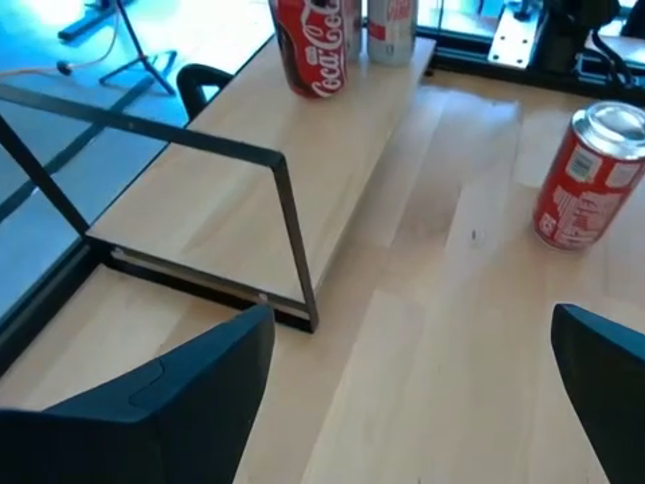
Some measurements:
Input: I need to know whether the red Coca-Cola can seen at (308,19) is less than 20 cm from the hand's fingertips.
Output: no
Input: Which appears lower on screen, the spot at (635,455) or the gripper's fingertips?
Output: the spot at (635,455)
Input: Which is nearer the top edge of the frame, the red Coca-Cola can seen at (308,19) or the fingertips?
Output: the red Coca-Cola can seen at (308,19)
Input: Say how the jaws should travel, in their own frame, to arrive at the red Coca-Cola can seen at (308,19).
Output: 6.6 cm to the left, 11.6 cm up, 34.5 cm forward
